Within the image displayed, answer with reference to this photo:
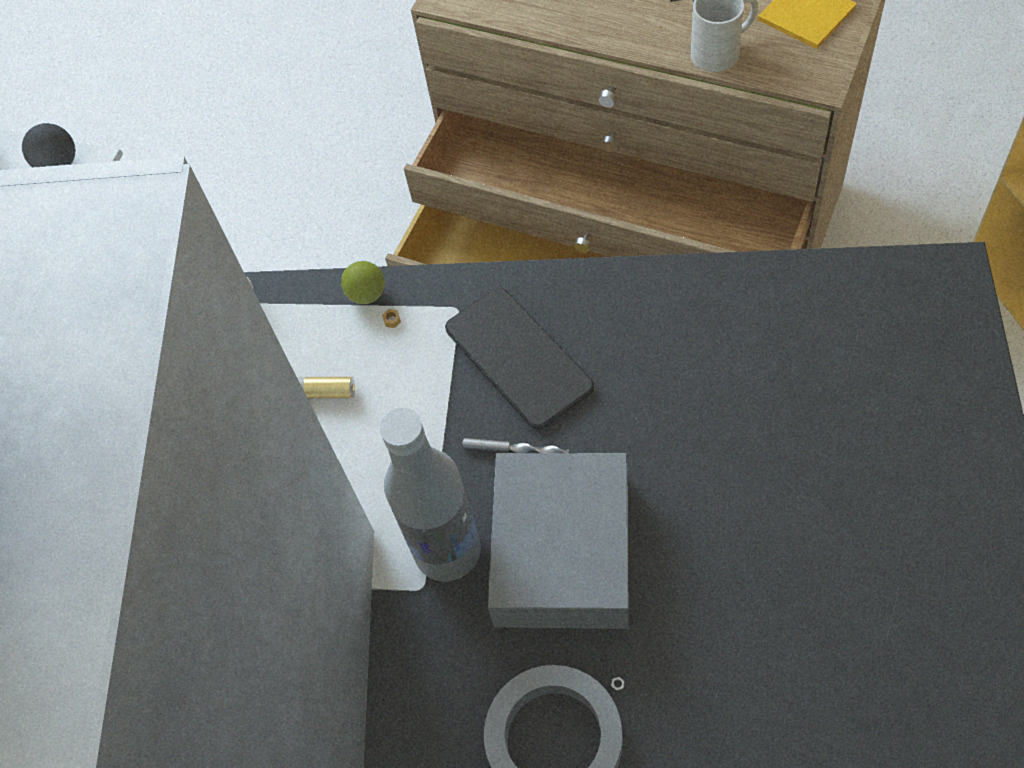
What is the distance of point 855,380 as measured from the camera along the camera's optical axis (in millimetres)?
1080

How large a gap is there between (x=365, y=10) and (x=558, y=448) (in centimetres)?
178.5

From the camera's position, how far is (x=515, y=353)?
3.665 feet

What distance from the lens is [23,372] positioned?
0.563m

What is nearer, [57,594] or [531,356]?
[57,594]

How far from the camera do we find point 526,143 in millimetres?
2060

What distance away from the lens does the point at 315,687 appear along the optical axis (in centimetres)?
81.0

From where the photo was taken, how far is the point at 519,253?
81.41 inches

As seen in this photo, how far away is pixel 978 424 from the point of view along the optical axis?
3.432 feet

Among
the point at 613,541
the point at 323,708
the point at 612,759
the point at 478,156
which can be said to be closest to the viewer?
the point at 323,708

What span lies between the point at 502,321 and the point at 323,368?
0.179 meters

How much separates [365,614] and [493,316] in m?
0.318

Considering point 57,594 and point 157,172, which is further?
point 157,172

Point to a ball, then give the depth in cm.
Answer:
(363, 282), 113.8 cm

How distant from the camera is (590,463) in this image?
1.007m

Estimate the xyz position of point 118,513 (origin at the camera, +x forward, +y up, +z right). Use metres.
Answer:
(0.520, -0.057, -0.174)

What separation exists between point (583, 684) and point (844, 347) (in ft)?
1.331

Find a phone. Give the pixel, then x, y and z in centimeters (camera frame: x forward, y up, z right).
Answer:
(519, 358), at (111.4, 2.4, 0.7)

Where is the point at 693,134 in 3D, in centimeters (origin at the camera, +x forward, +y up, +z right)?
(179.3, 38.1, 27.7)
